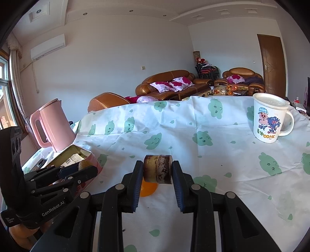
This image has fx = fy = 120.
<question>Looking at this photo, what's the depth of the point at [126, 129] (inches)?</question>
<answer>15.7 in</answer>
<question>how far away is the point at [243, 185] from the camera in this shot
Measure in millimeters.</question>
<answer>135 mm</answer>
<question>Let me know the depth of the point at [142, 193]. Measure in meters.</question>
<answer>0.158 m</answer>
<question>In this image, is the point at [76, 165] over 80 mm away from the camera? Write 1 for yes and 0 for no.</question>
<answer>1</answer>
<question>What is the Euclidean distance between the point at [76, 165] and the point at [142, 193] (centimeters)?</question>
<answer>11.6 cm</answer>
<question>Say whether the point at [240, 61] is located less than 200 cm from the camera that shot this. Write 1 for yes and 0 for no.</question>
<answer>0</answer>
